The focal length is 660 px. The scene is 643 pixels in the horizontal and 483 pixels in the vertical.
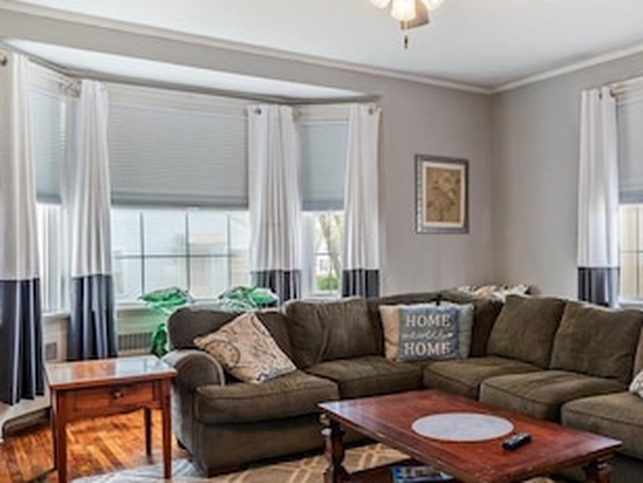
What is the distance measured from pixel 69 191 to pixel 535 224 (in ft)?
12.3

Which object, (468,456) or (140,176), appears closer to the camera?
(468,456)

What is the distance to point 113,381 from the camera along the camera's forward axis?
3.70m

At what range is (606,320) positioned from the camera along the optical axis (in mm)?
3800

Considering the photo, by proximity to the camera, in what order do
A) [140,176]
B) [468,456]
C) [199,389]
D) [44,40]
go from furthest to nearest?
[140,176] > [44,40] > [199,389] > [468,456]

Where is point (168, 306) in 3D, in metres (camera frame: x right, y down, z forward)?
(-1.14, 0.51, 5.50)

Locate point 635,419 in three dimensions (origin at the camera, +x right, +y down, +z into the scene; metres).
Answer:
(1.43, 0.82, 2.79)

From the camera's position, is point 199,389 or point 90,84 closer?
point 199,389

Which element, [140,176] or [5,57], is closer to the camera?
[5,57]

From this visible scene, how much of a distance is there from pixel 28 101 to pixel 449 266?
3516mm

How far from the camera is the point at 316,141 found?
606 cm

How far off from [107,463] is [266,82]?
119 inches

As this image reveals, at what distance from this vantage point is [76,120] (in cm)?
545

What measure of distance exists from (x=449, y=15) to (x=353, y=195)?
192 cm

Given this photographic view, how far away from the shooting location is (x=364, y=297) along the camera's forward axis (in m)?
5.31

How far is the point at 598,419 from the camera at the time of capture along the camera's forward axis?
2.95m

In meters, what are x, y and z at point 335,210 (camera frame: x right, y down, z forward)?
(0.15, -0.28, 6.00)

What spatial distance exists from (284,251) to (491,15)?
8.83ft

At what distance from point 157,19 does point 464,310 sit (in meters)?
2.87

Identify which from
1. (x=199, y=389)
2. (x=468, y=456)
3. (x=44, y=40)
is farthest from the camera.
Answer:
(x=44, y=40)

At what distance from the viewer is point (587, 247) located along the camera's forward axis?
4977 mm

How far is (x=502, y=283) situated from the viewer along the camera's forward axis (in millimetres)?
6130

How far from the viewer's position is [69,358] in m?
5.36
